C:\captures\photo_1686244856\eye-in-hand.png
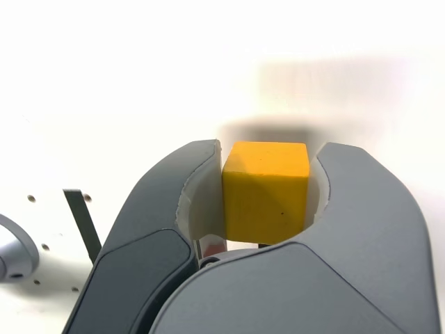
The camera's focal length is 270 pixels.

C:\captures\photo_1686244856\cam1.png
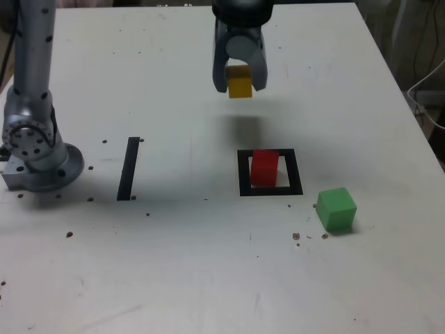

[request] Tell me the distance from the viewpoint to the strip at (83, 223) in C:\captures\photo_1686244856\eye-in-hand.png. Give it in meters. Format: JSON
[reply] {"result_m": 0.285}
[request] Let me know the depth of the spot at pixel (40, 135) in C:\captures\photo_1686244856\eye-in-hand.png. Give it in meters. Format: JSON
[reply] {"result_m": 0.244}
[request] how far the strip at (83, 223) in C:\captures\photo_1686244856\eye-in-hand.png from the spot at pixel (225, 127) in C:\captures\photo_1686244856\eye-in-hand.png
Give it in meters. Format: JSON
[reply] {"result_m": 0.187}
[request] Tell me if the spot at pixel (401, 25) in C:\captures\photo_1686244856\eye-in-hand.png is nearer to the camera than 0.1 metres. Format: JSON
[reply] {"result": false}
